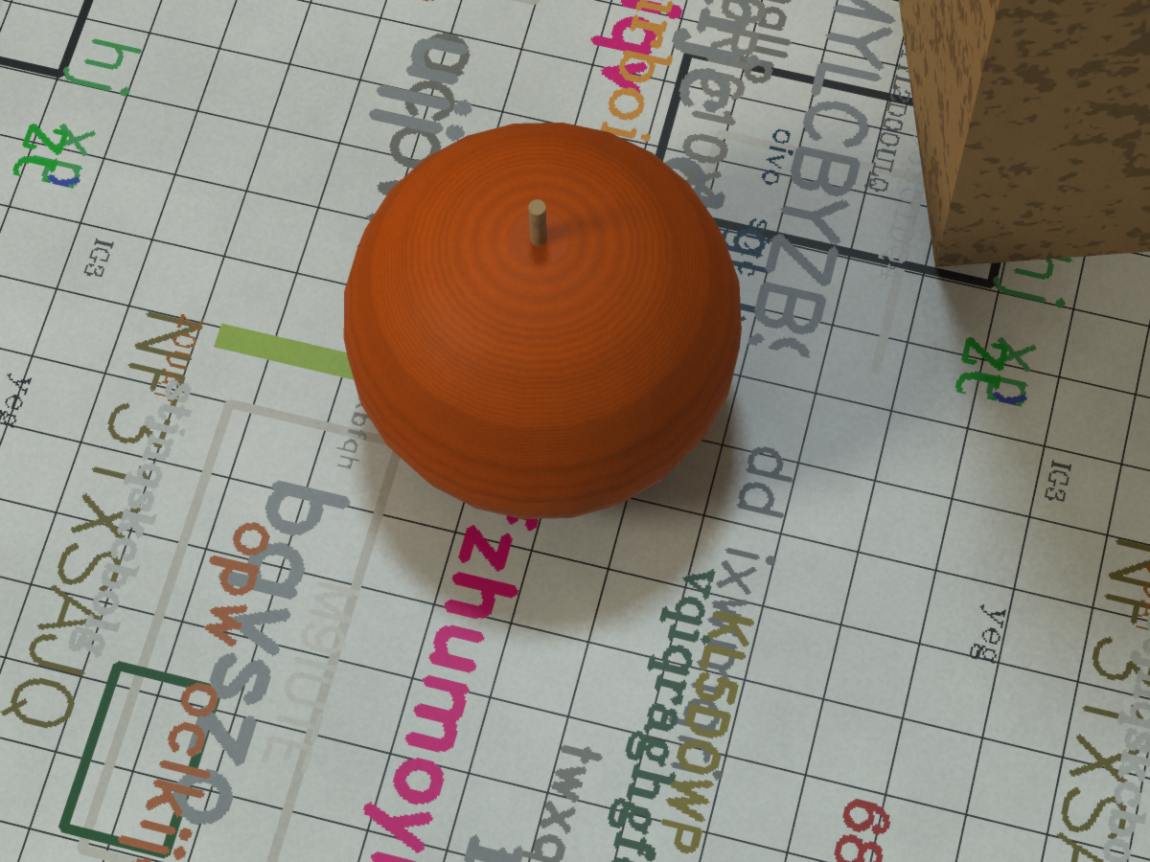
From the lens, the surface at (750, 739) is about 17.8 inches away.
The distance separating the surface at (750, 739) and the surface at (639, 192) is roughly 3.5 inches.
The surface at (937, 174) lies at roughly 18.6 inches from the camera.
Of the surface at (380, 113) and the surface at (639, 192), the lower depth value goes to the surface at (639, 192).
The z-distance from the camera to the surface at (1084, 136) is 17.5 inches.
In the real scene, the surface at (937, 174) and the surface at (1031, 373) are separated by 1.4 inches, point to point.
The surface at (1031, 373) sits 18.7 inches from the camera.
